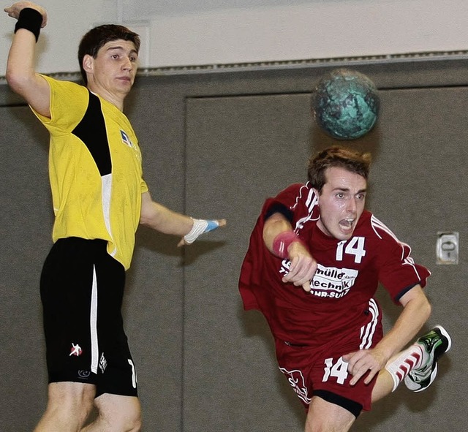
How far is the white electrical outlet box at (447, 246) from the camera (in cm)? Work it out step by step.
Endpoints: (447, 232), (447, 265)
Physical size ≈ 20.5 cm
Size in pixels = 265 - 232 = 33 px
Focal length ≈ 1640 px
Depth = focal length × physical size / size in pixels = 1640 × 20.5 / 33 = 1018.8 cm
